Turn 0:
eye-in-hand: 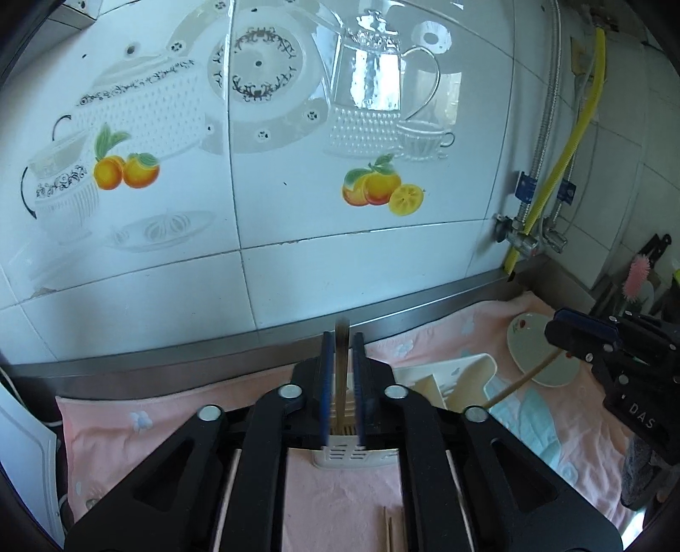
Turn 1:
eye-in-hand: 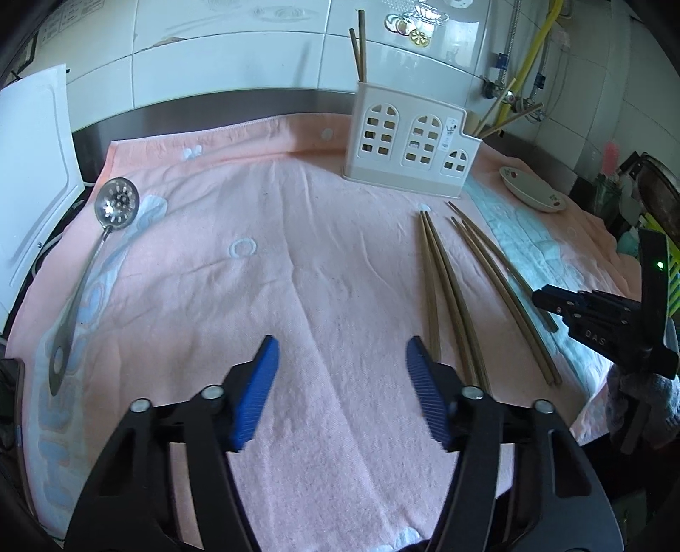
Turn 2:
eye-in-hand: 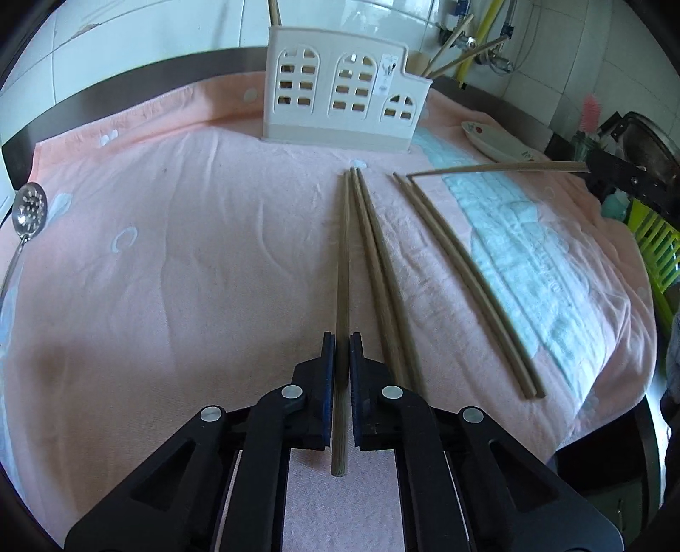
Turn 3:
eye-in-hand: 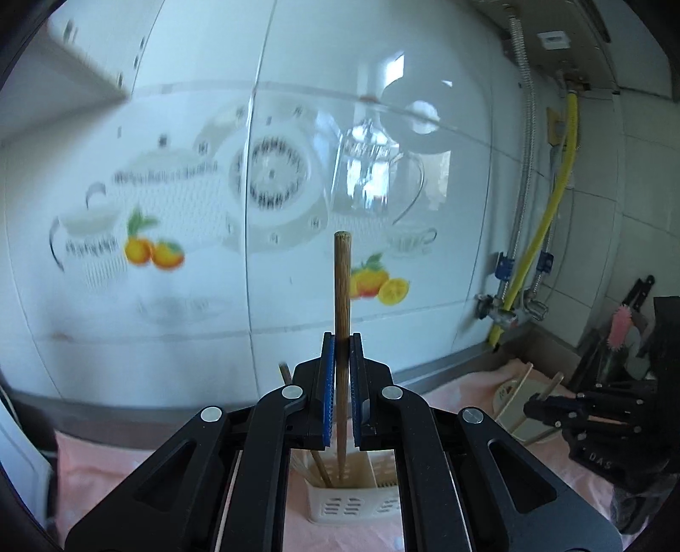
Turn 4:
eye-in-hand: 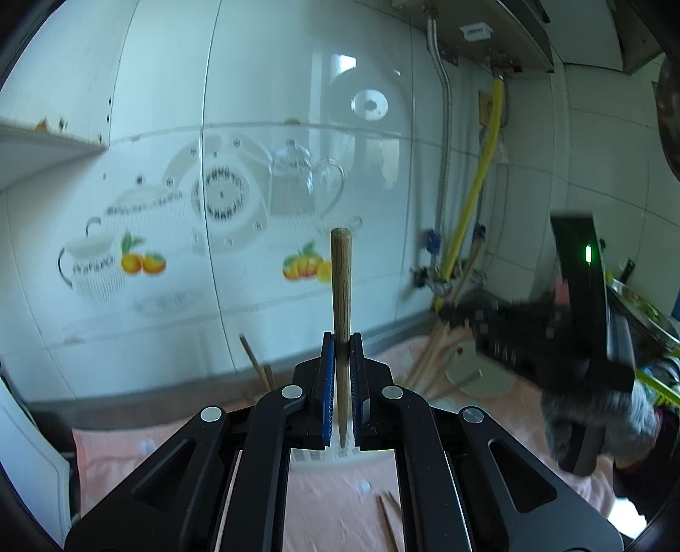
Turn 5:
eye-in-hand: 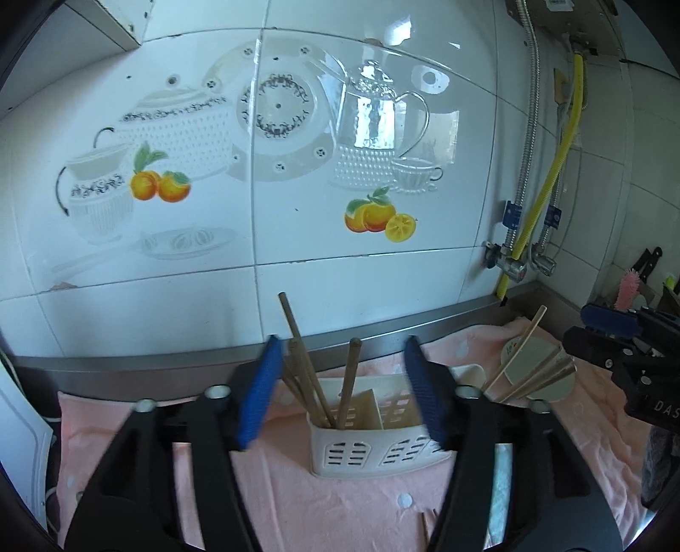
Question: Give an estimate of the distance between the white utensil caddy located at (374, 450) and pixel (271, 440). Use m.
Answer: 0.158 m

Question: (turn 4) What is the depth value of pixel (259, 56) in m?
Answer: 0.233 m

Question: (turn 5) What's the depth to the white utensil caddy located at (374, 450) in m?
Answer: 0.214 m

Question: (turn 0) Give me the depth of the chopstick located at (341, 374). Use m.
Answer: 0.119 m

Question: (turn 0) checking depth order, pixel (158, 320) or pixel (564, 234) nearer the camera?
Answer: Pixel (158, 320)

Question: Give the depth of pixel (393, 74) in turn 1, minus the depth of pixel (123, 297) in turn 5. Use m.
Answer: 0.156 m

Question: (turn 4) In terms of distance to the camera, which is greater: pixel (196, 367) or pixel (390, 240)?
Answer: Pixel (390, 240)

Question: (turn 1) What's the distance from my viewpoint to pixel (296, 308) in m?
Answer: 0.189 m

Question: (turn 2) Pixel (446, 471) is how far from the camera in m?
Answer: 0.042 m

